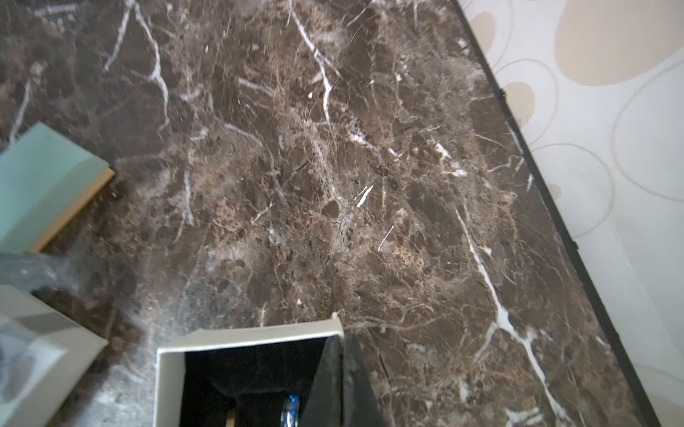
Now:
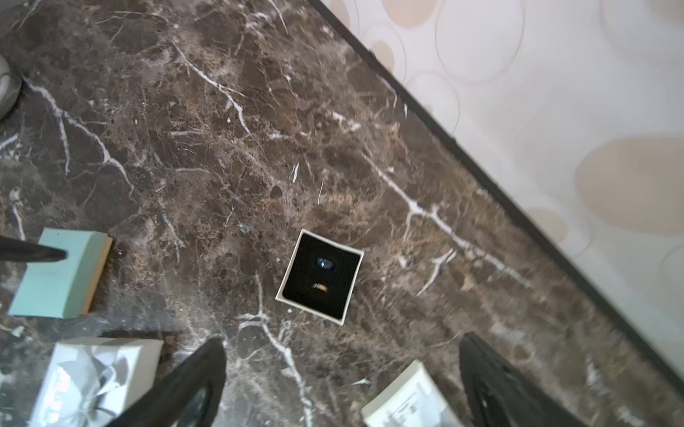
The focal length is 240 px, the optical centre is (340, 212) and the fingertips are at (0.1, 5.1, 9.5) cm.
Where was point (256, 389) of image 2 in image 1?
out of view
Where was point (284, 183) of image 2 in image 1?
[346, 202]
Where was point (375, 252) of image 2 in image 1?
[430, 358]
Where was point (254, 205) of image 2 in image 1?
[297, 213]
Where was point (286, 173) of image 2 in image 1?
[353, 191]
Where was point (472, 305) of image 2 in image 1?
out of view
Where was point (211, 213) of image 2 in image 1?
[243, 198]
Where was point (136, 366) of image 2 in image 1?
[45, 377]
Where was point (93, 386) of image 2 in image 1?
out of view
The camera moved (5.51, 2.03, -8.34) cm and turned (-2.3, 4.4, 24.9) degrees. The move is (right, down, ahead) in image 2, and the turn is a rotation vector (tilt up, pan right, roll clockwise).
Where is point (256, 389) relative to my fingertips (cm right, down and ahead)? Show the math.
Match in image 1: out of view, so can't triangulate
Depth: about 24.2 cm
Right of the camera: about -8.5 cm
Down from the camera: about 16.8 cm
Offset = (right, down, depth) - fingertips = (-8.5, 16.8, 24.2) - (0.1, 5.1, 9.5) = (-8.6, 11.7, 14.7) cm
Would the fingertips close on that exact spot? no
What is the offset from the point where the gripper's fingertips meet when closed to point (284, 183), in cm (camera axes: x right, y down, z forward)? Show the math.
Match in image 1: (346, 202)
Lens distortion: small
With the camera's turn undone = (346, 202) rotated by (2.3, -4.4, -24.9) degrees = (321, 195)
Parallax in x = 321 - 284 = 37 px
Pixels from centre = 321 - 340 = -19 px
Depth = (focal length * move right - pixels from centre * move ahead) / parallax = (240 * 5.51 - (-19) * (-8.34)) / 37 = (1322.4 - 158.46) / 37 = 1163.94 / 37 = 31.5 cm
Right of the camera: about -7.3 cm
Down from the camera: about -3.6 cm
Offset = (right, down, depth) - fingertips = (-7.3, -3.6, 31.5) - (0.1, 5.1, 9.5) = (-7.4, -8.7, 22.0) cm
Would the fingertips close on that exact spot? no
